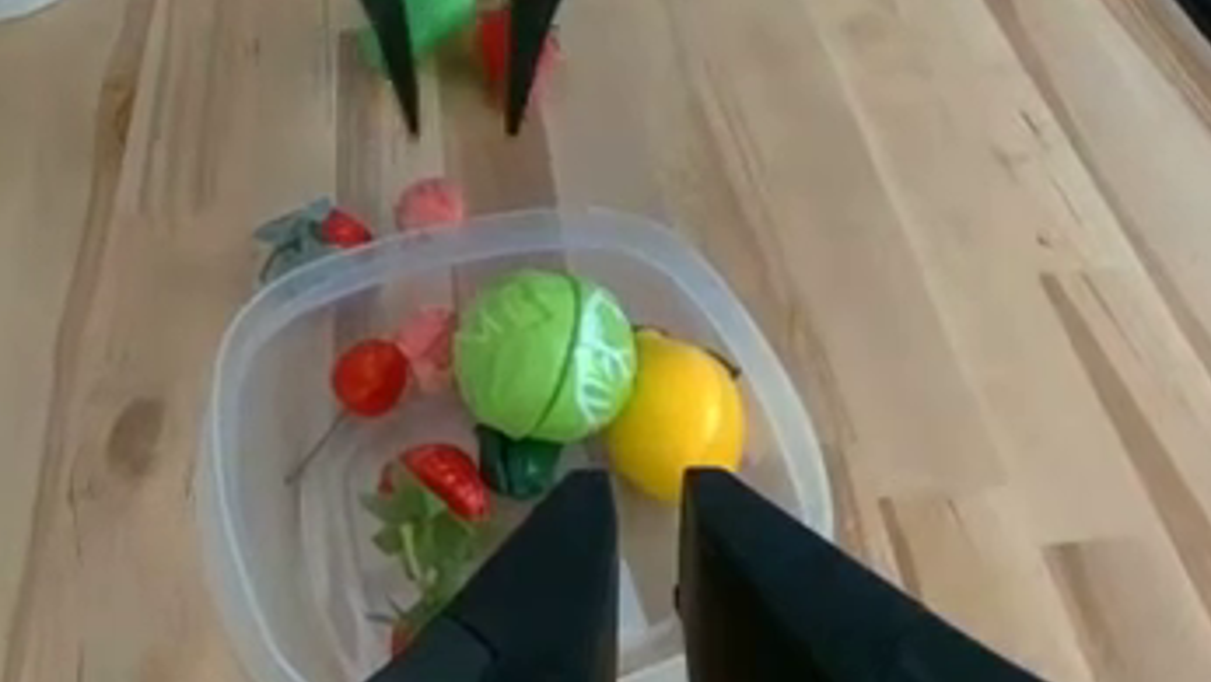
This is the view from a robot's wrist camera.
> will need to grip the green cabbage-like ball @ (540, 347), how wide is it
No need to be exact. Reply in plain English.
Edge to edge, the green cabbage-like ball @ (540, 347) spans 54 mm.
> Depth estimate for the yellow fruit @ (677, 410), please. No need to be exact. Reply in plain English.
From the viewpoint of this photo, the yellow fruit @ (677, 410) is 349 mm away.
